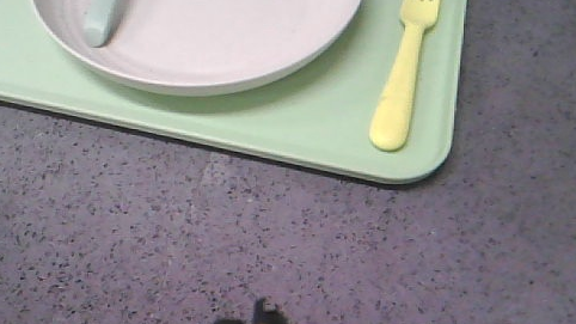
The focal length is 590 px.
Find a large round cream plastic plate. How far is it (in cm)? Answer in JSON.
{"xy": [234, 6], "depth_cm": 41.5}
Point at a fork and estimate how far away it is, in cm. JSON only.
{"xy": [388, 130], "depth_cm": 34.7}
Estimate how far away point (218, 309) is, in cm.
30.0
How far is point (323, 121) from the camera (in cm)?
36.2
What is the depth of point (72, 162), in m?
0.349
